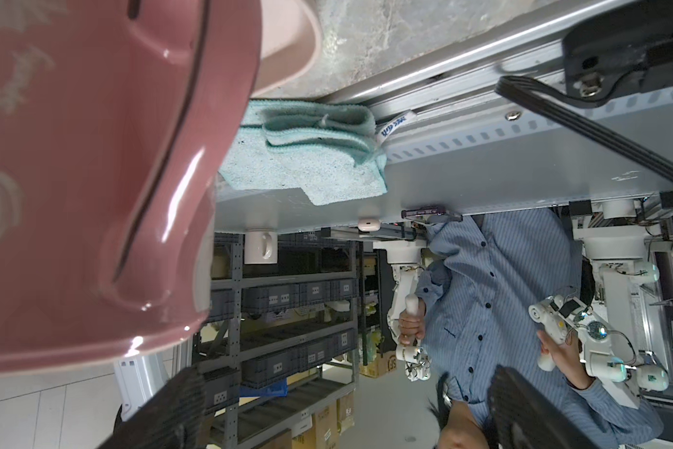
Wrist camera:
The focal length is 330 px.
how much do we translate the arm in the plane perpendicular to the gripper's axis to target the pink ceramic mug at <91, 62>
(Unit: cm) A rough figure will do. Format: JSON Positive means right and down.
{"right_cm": -7, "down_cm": -8}
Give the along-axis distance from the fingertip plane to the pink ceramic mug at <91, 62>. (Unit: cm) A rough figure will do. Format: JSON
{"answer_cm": 4}
